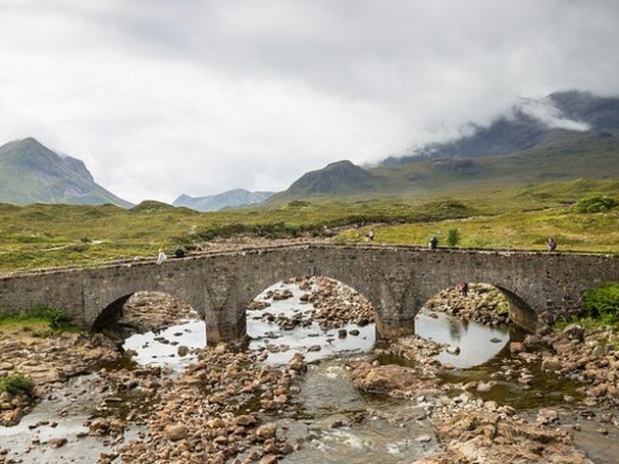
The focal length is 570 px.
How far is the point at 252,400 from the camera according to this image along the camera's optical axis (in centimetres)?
2984

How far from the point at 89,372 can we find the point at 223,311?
9.84 m

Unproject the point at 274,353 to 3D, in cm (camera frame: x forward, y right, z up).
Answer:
(3815, -234, -810)

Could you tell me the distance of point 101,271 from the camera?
39604 mm

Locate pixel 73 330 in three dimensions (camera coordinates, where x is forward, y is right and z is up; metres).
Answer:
(39.06, -16.53, -6.96)

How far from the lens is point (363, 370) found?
33.4 metres

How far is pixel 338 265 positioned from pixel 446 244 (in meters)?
37.1

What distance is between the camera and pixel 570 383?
30.7m

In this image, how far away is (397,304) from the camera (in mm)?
39781

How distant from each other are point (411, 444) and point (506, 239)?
5144 centimetres

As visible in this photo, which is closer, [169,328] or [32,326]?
[32,326]

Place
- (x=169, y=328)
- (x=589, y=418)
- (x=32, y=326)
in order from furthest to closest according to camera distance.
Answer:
(x=169, y=328), (x=32, y=326), (x=589, y=418)

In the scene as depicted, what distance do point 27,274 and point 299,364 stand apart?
69.1 ft

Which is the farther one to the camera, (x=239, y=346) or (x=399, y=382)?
(x=239, y=346)

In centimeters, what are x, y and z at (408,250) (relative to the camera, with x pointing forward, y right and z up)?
(3996, 671, -127)

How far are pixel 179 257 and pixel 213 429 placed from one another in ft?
56.0

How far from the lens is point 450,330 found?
43.2 metres

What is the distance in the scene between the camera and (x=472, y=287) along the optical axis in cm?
5329

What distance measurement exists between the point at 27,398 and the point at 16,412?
2.19 metres

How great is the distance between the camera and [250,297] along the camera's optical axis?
4024cm

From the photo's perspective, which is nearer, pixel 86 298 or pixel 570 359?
pixel 570 359

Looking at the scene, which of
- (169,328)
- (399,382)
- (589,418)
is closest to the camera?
(589,418)

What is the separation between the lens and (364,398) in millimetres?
30260
